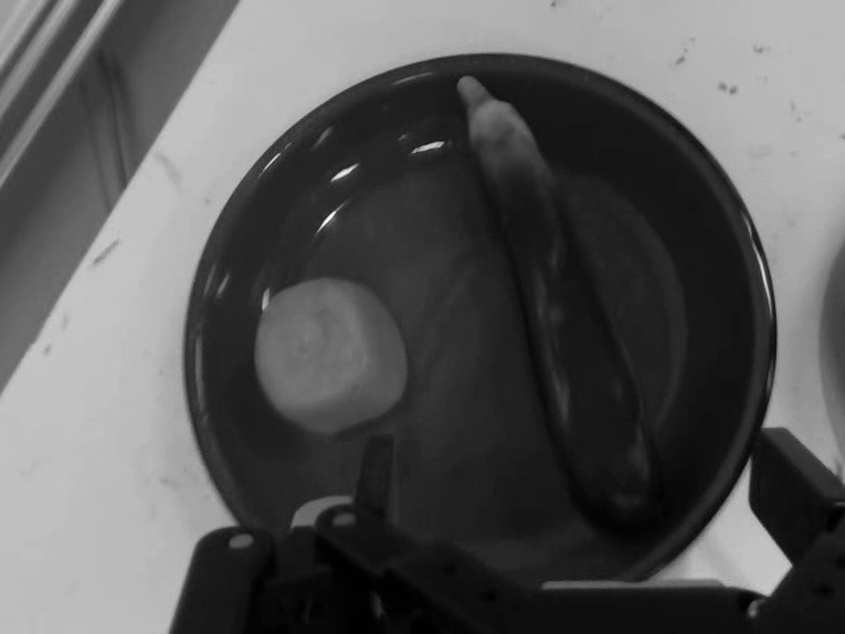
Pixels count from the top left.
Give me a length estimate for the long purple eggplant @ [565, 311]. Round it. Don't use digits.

eighteen centimetres

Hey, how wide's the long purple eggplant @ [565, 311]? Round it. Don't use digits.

three centimetres

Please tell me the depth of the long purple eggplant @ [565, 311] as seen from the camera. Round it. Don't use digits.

thirty-two centimetres

